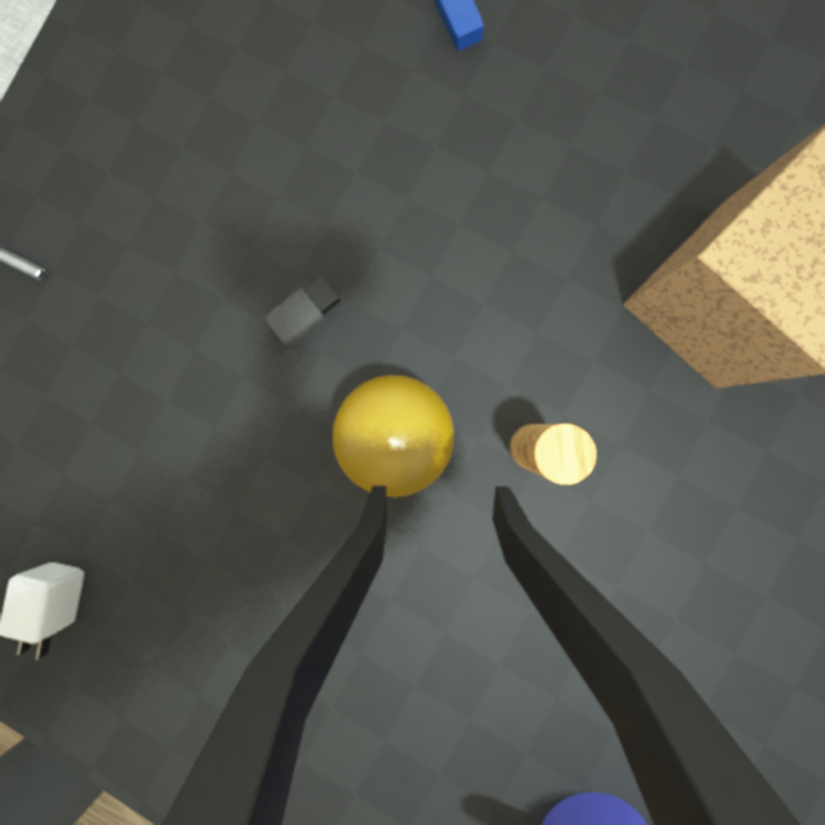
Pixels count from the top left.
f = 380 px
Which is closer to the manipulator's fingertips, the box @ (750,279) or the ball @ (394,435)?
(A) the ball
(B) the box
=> (A) the ball
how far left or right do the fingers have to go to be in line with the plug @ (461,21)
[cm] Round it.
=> Right: 2cm
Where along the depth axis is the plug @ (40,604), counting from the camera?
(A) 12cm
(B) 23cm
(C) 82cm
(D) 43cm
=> (B) 23cm
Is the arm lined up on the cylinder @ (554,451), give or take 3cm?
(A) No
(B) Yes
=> (A) No
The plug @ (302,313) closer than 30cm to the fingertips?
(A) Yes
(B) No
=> (A) Yes
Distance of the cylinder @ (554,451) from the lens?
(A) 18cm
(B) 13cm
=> (A) 18cm
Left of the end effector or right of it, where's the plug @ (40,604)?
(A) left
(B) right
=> (A) left
